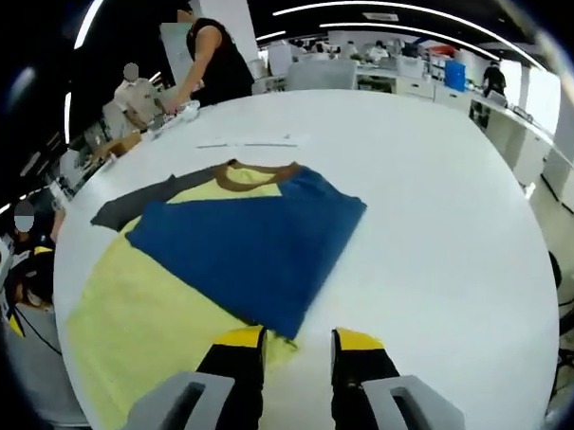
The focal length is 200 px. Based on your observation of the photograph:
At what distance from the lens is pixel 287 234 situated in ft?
0.617

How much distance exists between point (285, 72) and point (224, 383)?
2.671 metres

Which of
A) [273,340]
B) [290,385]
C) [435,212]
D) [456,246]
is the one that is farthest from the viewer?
[435,212]

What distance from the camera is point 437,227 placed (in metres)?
0.166

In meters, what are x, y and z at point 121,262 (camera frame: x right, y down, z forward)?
(-0.242, 0.062, 0.215)

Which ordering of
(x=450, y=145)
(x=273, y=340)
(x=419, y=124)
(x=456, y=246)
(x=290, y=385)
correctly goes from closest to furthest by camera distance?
(x=290, y=385)
(x=273, y=340)
(x=456, y=246)
(x=450, y=145)
(x=419, y=124)

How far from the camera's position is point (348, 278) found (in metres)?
0.152

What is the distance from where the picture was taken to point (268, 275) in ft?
0.527

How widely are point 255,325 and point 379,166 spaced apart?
0.250 meters

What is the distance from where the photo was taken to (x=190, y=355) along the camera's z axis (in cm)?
12.1

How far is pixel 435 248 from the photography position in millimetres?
151

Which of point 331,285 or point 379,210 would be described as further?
point 379,210

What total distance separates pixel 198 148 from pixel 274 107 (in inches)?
11.60

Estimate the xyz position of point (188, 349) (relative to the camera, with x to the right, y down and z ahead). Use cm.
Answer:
(-8.4, 11.0, 12.5)

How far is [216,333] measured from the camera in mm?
134

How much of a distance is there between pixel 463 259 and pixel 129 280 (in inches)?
14.90

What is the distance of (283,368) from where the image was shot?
0.107 meters

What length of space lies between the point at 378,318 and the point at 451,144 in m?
0.384

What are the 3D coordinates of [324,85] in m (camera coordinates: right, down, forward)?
(0.180, -0.656, 0.847)

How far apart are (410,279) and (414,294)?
13mm

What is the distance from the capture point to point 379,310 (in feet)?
0.417

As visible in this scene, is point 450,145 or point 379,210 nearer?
point 379,210

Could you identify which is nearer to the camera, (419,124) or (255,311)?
(255,311)
